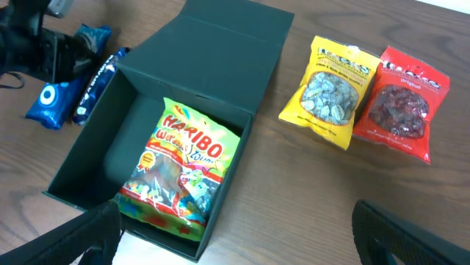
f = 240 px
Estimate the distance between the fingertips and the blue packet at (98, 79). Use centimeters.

The gap is 37.1 cm.

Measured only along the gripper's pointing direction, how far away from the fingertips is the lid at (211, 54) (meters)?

Close to 0.316 m.

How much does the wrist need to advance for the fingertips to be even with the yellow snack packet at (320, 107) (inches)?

Roughly 10.5 in ahead of the tips.

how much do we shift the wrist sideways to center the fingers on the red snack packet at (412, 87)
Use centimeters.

Close to 27.1 cm right.

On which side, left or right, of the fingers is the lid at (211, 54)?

Pretty sure it's left.

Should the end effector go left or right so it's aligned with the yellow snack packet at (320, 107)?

Should be right.

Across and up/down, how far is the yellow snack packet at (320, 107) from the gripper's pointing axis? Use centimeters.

Go 13.0 cm right and 4.5 cm down.

